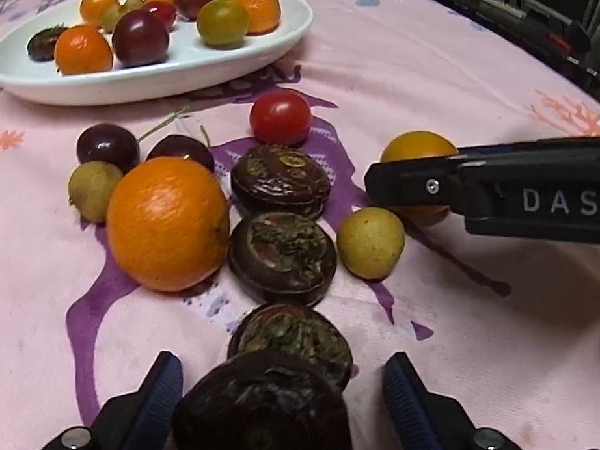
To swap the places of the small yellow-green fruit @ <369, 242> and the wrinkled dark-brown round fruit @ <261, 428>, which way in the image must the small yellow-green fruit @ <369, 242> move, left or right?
Left.
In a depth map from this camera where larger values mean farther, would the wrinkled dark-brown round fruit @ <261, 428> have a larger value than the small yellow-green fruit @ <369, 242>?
No.
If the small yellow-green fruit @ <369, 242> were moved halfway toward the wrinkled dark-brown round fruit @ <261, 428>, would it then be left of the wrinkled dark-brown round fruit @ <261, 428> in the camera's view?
No.
